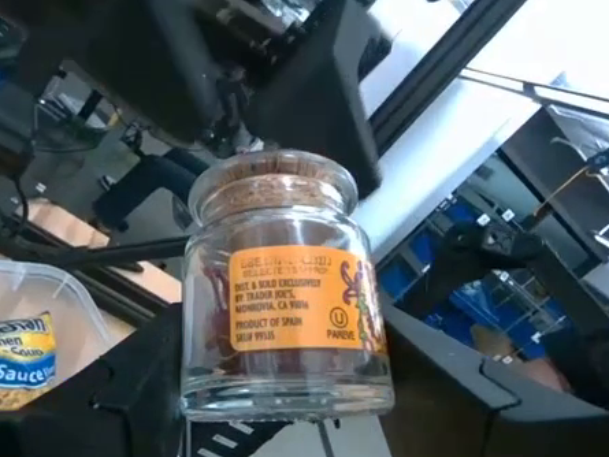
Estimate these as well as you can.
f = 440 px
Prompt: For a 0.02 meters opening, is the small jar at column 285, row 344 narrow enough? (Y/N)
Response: N

